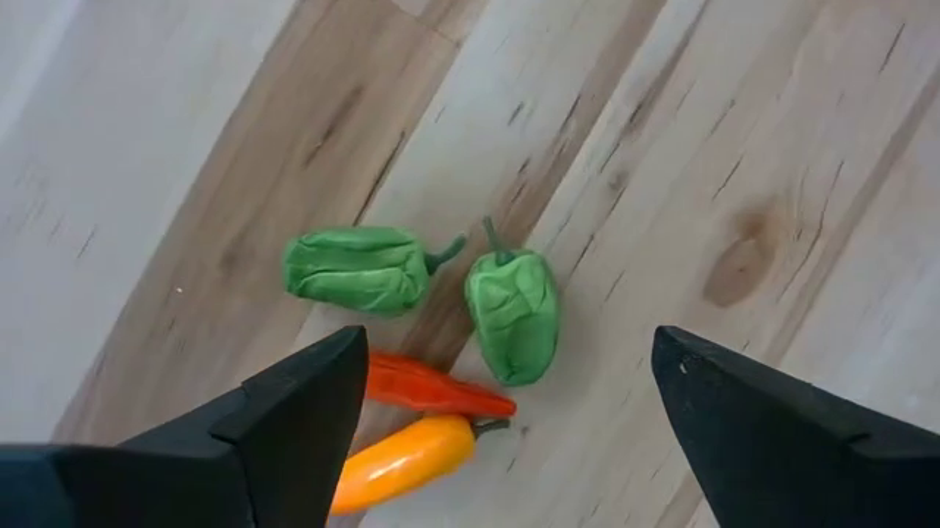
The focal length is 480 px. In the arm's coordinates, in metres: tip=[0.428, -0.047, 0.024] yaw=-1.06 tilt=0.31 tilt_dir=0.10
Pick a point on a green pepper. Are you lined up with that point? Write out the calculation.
Green pepper: at (360, 269)
Where the gripper would land: (503, 336)
Offset right in the picture ≈ -0.037 m
Offset up in the picture ≈ 0.018 m
Picture right, in the arm's axes = (cos(yaw), sin(yaw)) = (cos(-1.06), sin(-1.06)) = (0.489, -0.872)
Picture up, in the arm's axes = (-sin(yaw), cos(yaw)) = (0.872, 0.489)
Move = offset right × picture right + offset up × picture up = -0.037 × (0.489, -0.872) + 0.018 × (0.872, 0.489) = (-0.002, 0.041) m
Goal = tip + move = (0.428, -0.047) + (-0.002, 0.041) = (0.426, -0.006) m
Length of the move = √((-0.002)² + 0.041²) = 0.041 m
Lined up (within 0.02 m)? 0.041 ≥ 0.02, so no
